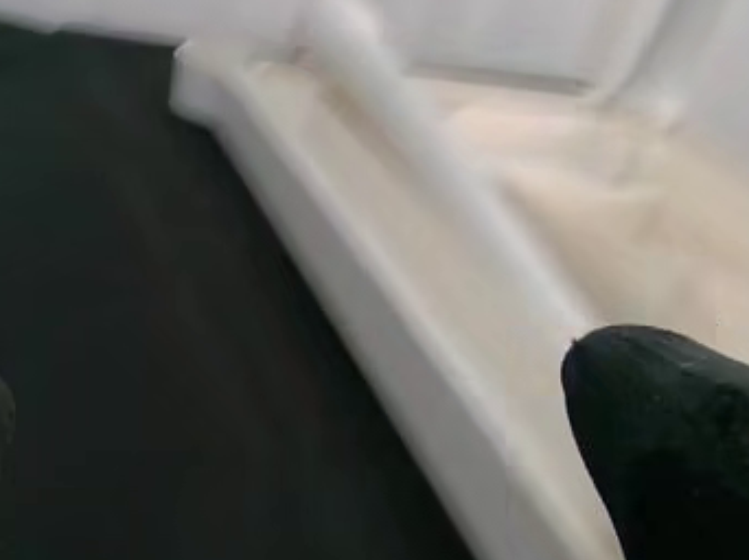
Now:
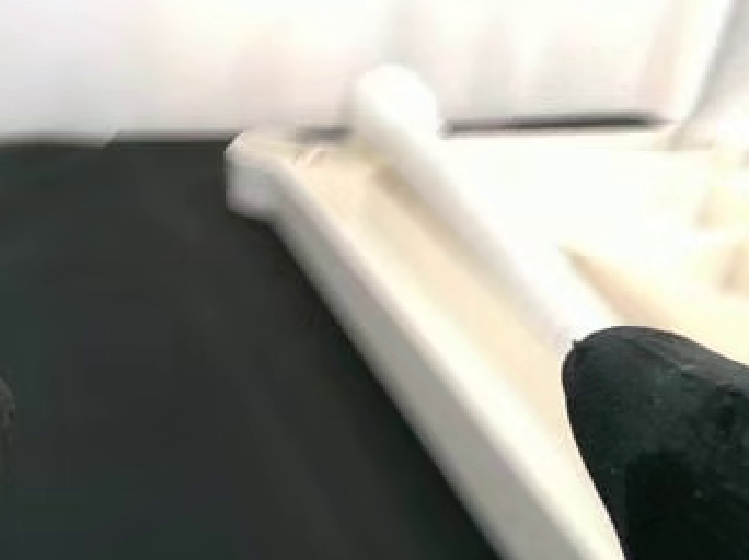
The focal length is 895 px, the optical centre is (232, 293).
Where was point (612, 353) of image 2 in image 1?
on the gripper
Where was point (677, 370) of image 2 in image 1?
on the gripper
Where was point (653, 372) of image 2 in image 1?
on the gripper
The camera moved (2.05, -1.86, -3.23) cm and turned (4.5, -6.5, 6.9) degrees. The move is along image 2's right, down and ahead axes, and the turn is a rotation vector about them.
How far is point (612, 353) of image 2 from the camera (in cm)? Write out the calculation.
Same point in image 1: it moves with the camera, so can't triangulate
Estimated depth ≈ 9.2 cm
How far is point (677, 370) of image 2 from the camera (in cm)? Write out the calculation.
Same point in image 1: it moves with the camera, so can't triangulate
Estimated depth ≈ 8.2 cm
